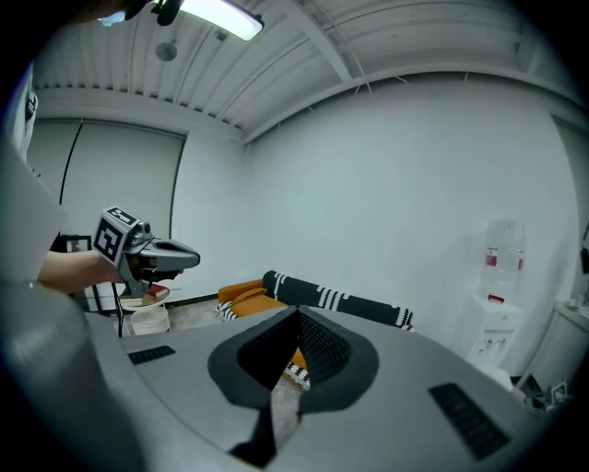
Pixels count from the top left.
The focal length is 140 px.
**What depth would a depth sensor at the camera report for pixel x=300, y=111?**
About 1.56 meters.

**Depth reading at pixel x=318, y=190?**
It's roughly 1.34 meters from the lens.

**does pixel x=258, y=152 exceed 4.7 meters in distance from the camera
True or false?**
False.

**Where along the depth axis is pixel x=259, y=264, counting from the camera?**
Around 1.88 meters.

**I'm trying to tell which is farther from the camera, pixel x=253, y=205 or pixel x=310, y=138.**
Pixel x=253, y=205 is the more distant one.

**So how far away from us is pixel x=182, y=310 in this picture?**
It's 1.48 meters away.

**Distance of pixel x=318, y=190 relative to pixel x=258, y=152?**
1.47 meters

